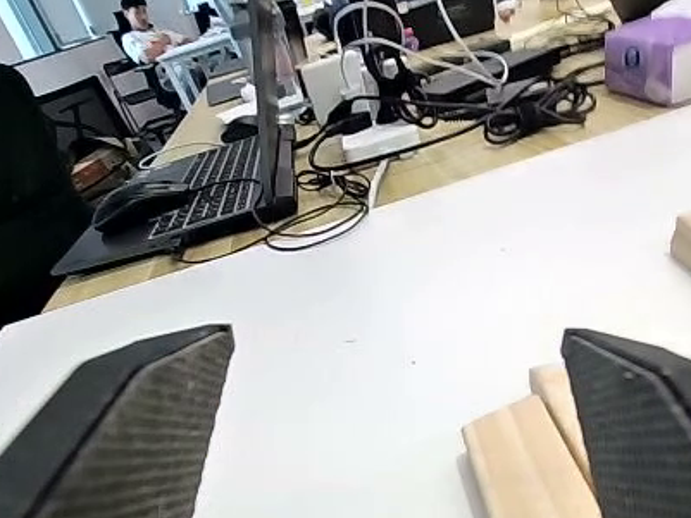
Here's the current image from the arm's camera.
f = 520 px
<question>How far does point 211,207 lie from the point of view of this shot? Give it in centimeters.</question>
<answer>62.1 centimeters</answer>
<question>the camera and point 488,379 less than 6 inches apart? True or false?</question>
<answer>false</answer>
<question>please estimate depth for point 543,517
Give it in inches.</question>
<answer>6.7 inches</answer>
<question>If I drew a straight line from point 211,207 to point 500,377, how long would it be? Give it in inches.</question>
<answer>17.4 inches</answer>
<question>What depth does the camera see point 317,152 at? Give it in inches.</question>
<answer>29.9 inches</answer>
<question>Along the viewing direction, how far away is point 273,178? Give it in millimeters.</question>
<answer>597 millimeters</answer>
